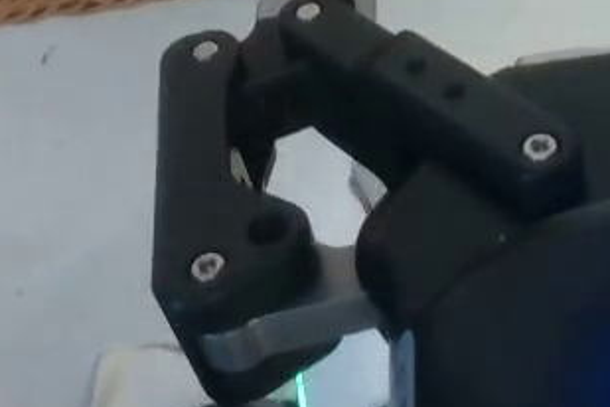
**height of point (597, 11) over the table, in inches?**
0.0 inches.

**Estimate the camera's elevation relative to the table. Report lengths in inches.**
16.5 inches.

